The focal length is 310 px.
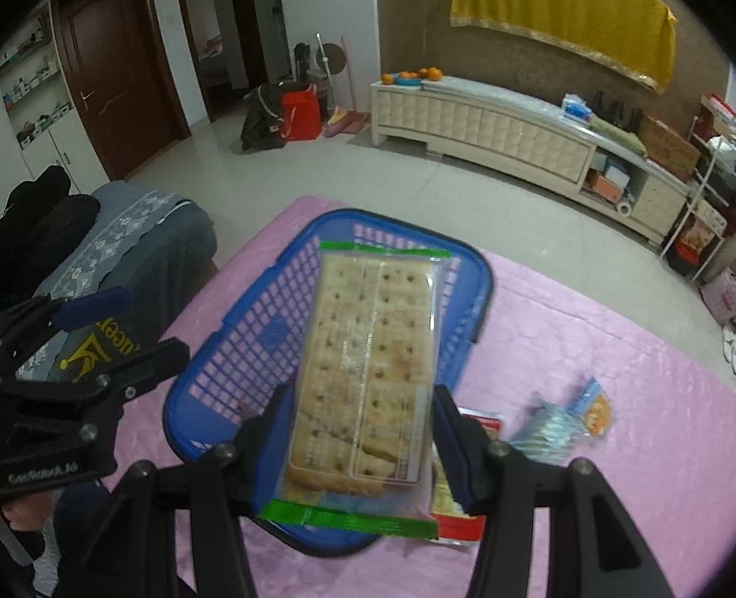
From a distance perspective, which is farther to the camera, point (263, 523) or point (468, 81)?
point (468, 81)

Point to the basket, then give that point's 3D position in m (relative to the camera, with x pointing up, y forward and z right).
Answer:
(241, 333), at (-0.028, 0.235, -0.105)

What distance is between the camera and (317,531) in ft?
0.435

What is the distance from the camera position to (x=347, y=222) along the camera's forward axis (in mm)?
293

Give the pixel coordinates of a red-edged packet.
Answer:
(463, 516)

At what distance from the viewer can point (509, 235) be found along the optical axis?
3.588ft

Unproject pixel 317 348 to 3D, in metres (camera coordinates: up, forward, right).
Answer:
(-0.019, 0.118, -0.020)

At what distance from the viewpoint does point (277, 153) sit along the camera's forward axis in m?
1.601

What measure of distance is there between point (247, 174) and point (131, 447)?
60.91 inches

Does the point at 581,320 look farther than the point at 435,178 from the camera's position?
No

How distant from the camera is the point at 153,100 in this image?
5.516 ft

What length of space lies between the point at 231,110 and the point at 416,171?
7.506ft

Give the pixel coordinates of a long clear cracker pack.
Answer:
[367, 367]

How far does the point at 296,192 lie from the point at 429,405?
1375 millimetres

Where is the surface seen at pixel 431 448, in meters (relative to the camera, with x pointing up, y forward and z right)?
(-0.054, 0.100, 0.024)

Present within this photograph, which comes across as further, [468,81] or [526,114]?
[468,81]

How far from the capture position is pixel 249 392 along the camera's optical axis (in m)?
0.266

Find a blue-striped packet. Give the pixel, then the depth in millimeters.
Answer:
(562, 427), 235 millimeters

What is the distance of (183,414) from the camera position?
18.3cm

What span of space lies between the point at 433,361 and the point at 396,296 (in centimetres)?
3.2

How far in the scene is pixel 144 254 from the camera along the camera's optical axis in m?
0.511
